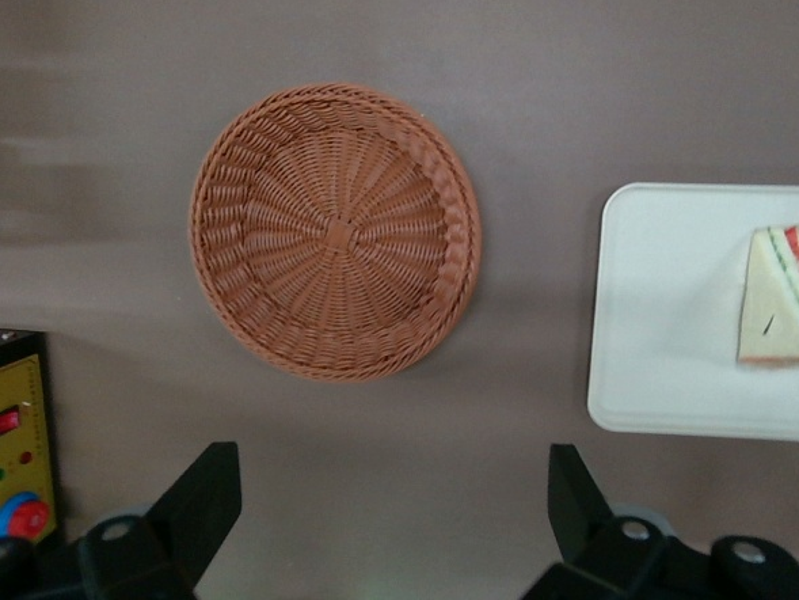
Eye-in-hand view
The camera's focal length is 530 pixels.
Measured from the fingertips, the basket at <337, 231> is 411 millimeters away.
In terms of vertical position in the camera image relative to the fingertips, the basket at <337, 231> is further up.
